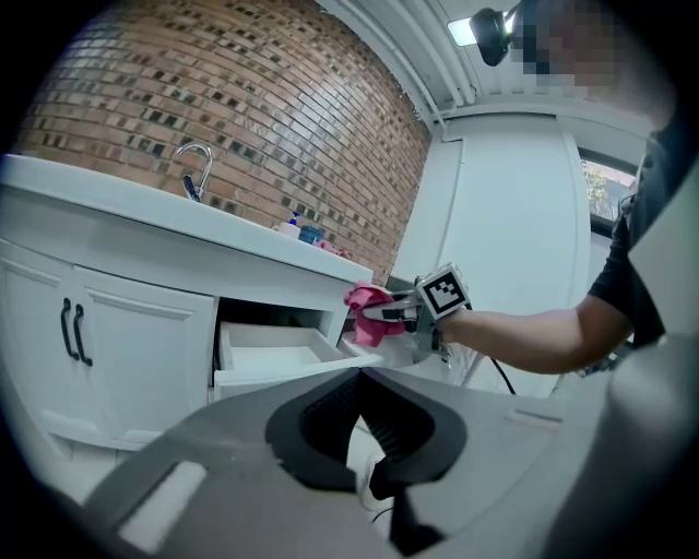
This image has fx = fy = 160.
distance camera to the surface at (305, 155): 67.7 centimeters.
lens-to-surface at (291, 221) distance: 63.9 centimeters.
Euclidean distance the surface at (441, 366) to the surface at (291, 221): 88.5 centimeters.
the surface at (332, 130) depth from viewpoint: 70.9 centimeters.
